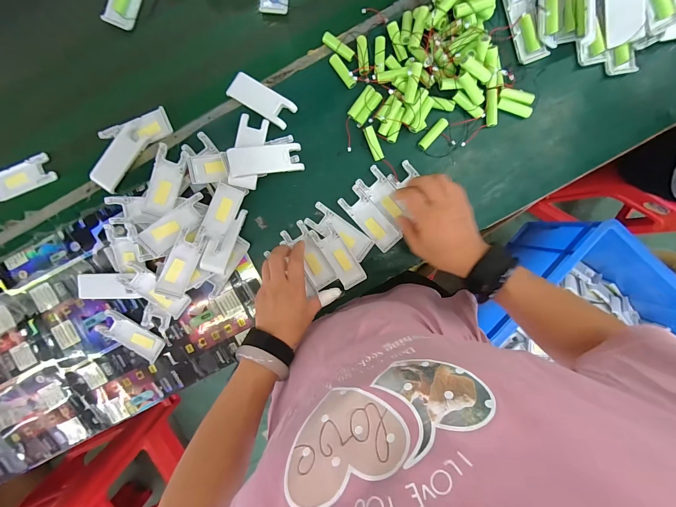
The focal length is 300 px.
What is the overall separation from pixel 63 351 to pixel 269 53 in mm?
576

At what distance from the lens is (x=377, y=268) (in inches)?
18.37

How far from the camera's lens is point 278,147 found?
0.433m

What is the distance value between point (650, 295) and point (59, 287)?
114.4 cm

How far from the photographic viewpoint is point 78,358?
1.641 feet

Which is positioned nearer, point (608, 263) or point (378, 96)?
point (378, 96)

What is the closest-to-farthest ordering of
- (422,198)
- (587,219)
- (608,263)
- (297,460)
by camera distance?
1. (297,460)
2. (422,198)
3. (608,263)
4. (587,219)

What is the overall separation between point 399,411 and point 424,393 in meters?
0.019

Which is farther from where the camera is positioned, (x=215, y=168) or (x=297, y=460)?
(x=215, y=168)

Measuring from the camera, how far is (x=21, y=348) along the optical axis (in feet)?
1.632

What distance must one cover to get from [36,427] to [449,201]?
75.9 centimetres

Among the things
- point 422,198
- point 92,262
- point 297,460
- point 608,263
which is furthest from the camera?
point 608,263

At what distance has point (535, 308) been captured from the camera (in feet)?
1.040

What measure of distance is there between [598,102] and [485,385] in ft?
1.671

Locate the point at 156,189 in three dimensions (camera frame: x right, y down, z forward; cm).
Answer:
(-26.6, -9.4, 44.2)

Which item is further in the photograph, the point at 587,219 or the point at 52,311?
the point at 587,219

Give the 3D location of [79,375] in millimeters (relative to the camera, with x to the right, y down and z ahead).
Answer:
(-428, 202, 501)

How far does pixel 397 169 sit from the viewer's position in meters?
0.453

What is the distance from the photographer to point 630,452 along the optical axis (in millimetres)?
143

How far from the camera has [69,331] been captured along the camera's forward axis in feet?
1.605

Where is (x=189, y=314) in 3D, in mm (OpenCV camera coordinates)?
(-239, 98, 486)

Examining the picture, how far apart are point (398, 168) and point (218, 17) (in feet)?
1.134

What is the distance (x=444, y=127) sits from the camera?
44.3 cm
